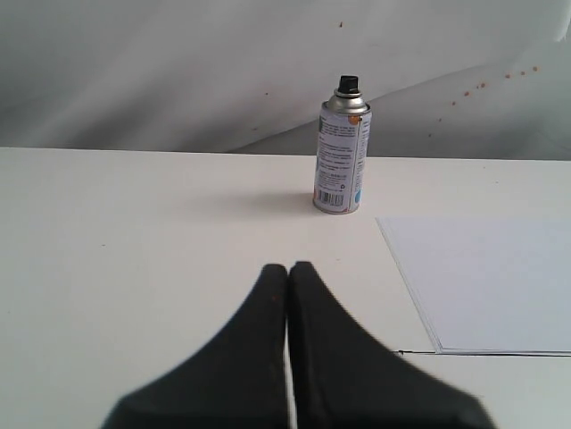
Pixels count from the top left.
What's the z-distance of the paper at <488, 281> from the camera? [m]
0.447 m
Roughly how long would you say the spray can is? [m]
0.164 m
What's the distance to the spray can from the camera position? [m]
0.484 m
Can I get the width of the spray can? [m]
0.057 m
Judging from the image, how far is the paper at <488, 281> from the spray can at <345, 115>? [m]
0.225 m
